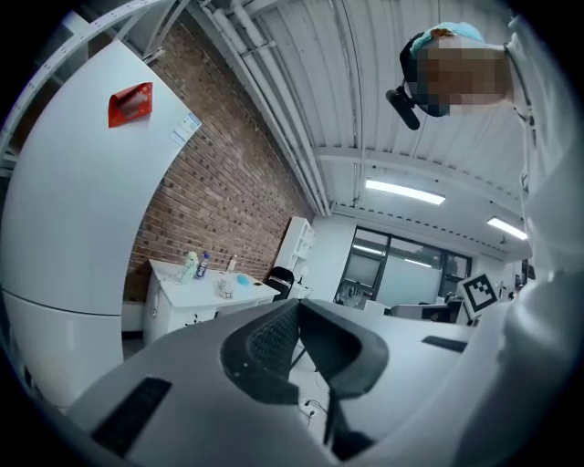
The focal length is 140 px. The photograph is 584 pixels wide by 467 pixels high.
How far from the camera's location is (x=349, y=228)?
3.40 meters

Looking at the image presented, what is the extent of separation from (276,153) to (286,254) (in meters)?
1.57

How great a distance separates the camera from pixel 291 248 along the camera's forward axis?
2.33m

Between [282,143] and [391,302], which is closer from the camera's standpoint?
[282,143]

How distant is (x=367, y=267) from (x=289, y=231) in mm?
2245

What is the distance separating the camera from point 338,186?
9.344ft

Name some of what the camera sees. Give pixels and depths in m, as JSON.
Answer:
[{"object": "desk", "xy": [196, 293], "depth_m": 0.719}]

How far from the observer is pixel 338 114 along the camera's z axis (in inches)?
53.76

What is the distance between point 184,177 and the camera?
0.87m

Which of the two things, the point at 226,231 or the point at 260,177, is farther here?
the point at 260,177

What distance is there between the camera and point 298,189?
2.62 metres

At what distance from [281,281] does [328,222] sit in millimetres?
2133

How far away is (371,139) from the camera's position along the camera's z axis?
4.980 ft

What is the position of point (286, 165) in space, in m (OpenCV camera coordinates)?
(-0.125, -1.029, 2.040)

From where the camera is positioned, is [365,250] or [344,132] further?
[365,250]

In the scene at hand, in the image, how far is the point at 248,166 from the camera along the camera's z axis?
141.6 cm

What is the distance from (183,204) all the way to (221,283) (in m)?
0.69

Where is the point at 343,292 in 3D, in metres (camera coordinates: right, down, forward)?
(1.234, 1.531, 3.173)
